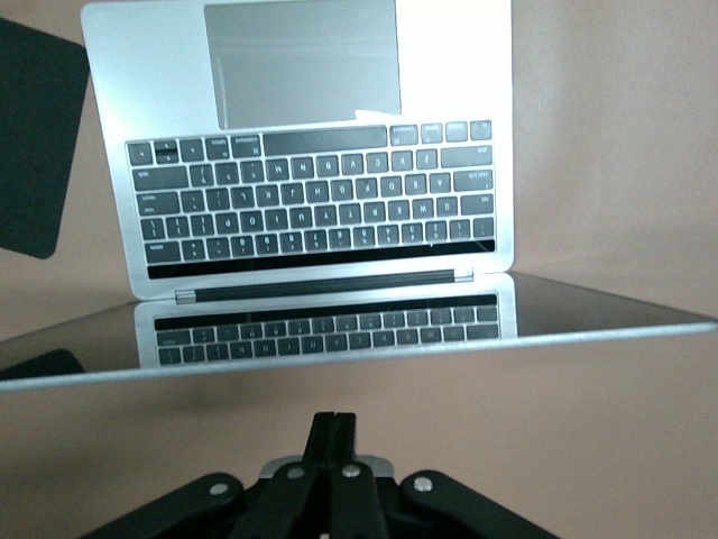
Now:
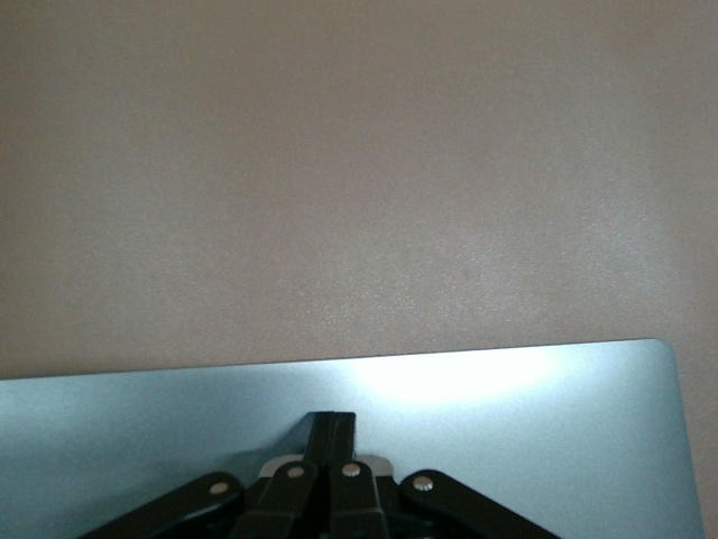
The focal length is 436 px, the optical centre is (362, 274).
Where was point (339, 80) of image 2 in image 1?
out of view
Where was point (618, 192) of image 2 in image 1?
out of view
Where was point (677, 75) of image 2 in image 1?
out of view
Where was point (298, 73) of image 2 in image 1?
out of view
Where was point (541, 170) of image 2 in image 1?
out of view
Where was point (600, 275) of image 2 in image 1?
out of view
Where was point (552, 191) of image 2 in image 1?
out of view
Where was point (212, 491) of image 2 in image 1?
on the gripper
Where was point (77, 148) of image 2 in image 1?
out of view
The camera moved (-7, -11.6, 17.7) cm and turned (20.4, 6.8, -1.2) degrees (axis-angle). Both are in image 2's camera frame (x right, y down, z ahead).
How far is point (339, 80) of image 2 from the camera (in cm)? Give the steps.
Match in image 1: out of view, so can't triangulate
Depth ~ 19.7 cm
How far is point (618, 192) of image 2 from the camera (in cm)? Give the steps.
Match in image 1: out of view, so can't triangulate
Depth ~ 21.2 cm
